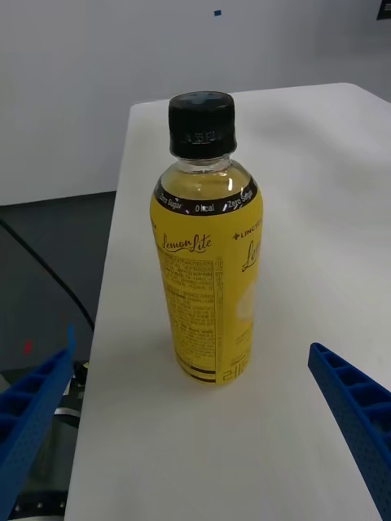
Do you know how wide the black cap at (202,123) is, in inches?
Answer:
~1.2 in.
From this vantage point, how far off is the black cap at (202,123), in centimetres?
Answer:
~13.5 cm.
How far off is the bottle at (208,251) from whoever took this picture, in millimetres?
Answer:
~160 mm.
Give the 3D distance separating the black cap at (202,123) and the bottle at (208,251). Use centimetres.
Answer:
~5.9 cm.
